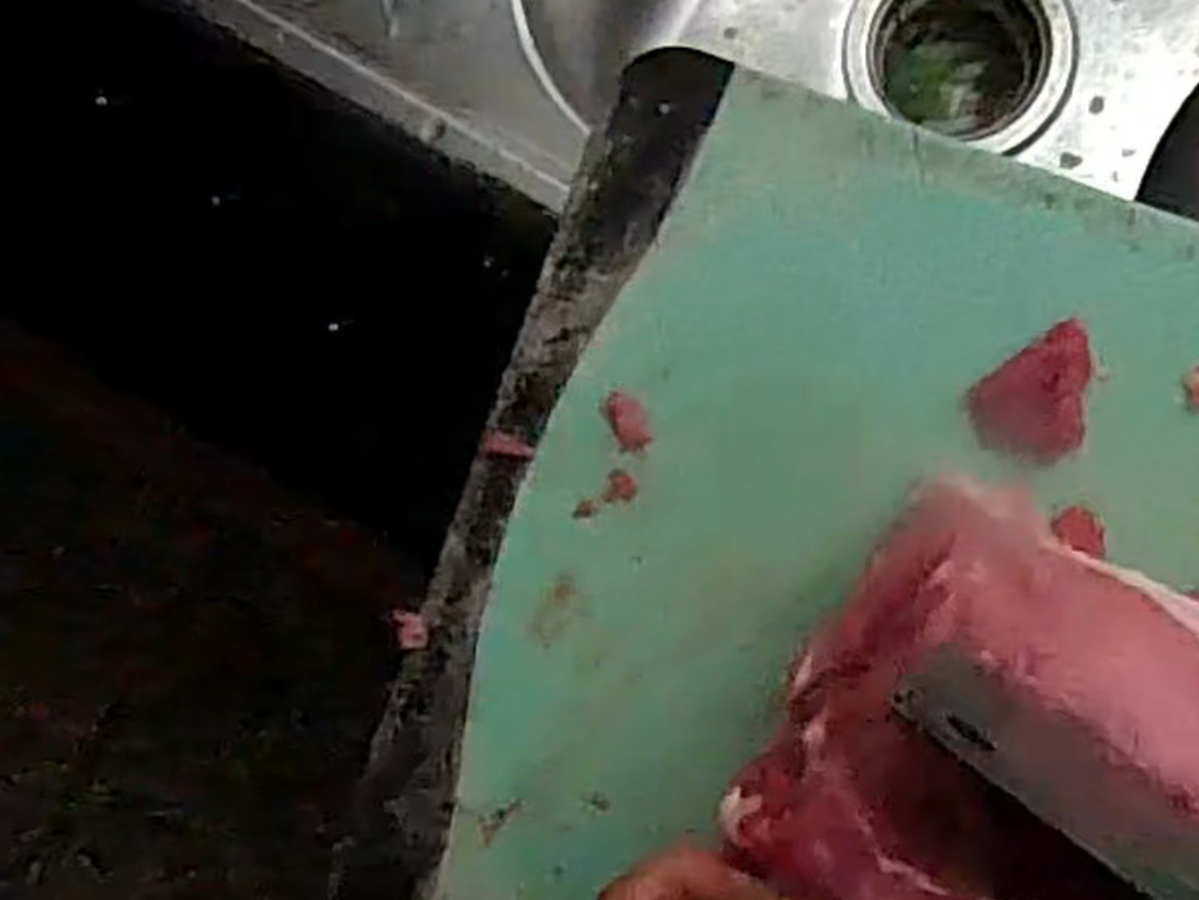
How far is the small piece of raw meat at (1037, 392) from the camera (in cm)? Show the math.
Endpoints: (1056, 322), (1056, 463)
Actual span: about 4.3 cm
Span in pixels = 463 - 322 = 141 px
Focal length: about 1210 px
Distance = focal length * actual span / span in pixels = 1210 * 4.3 / 141 = 36.9 cm
